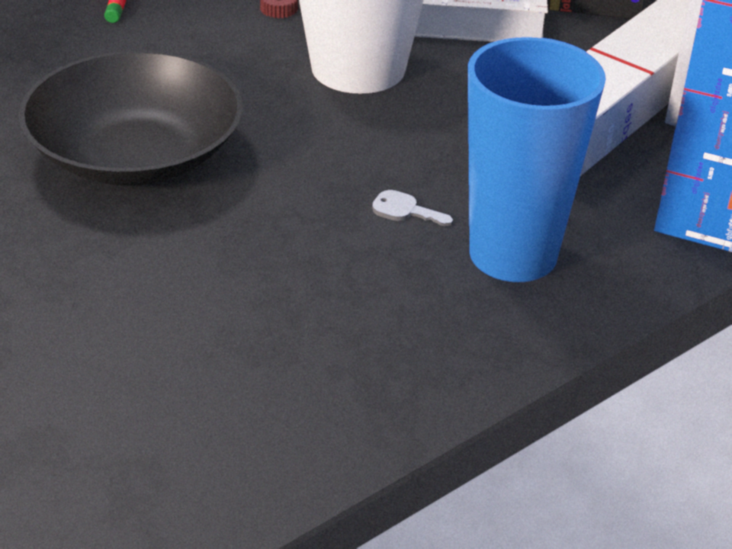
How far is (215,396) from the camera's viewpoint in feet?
2.160

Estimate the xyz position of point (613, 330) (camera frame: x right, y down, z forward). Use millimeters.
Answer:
(124, 28, 705)

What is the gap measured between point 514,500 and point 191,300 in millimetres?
1071

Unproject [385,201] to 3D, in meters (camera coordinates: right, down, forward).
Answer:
(0.011, -0.041, 0.781)

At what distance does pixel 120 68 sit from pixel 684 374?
1.237 m

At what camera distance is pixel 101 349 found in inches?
26.81

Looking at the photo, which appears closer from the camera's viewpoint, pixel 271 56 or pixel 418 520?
pixel 271 56

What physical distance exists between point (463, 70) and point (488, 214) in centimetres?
21.0

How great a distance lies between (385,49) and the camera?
0.846 meters

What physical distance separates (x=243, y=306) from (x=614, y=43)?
0.302 m

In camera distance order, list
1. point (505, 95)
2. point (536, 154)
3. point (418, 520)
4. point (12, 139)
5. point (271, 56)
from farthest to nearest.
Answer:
point (418, 520) > point (271, 56) > point (12, 139) > point (505, 95) > point (536, 154)

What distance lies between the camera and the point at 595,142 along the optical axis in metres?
0.803

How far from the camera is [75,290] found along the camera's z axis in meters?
0.714

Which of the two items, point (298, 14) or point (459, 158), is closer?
point (459, 158)

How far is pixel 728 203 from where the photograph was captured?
74.0 cm

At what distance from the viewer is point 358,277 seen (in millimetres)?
730

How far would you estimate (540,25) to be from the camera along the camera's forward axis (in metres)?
0.915
